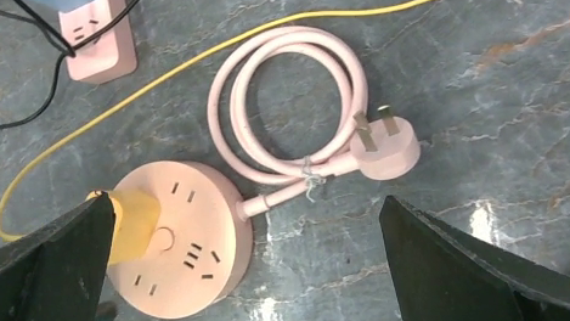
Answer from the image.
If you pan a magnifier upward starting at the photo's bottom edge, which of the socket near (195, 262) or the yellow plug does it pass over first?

the socket

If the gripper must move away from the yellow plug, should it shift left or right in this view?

right

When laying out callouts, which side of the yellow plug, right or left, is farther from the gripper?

left

